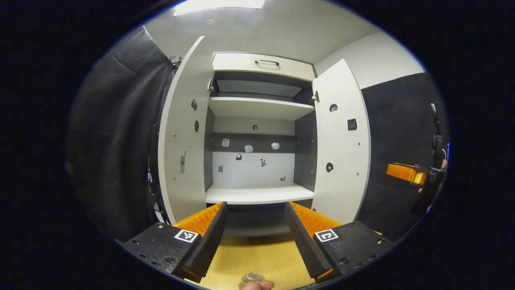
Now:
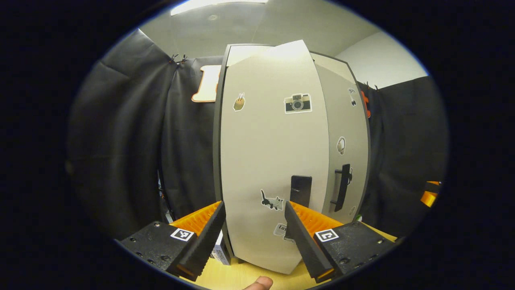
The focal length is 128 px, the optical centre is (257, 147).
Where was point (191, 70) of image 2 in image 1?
hidden
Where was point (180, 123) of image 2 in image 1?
hidden
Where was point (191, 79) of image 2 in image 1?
hidden
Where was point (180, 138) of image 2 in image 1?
hidden
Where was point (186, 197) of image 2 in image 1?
hidden
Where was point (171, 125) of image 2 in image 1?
hidden
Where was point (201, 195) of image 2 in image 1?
hidden
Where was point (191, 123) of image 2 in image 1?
hidden
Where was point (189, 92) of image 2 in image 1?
hidden
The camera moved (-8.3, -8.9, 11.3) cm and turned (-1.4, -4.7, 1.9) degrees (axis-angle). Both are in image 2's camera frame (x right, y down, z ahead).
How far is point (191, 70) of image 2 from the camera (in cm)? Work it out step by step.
Same point in image 1: hidden, so can't triangulate
Depth ≈ 61.8 cm
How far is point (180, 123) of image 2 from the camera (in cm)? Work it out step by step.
Same point in image 1: hidden, so can't triangulate
Depth ≈ 61.7 cm
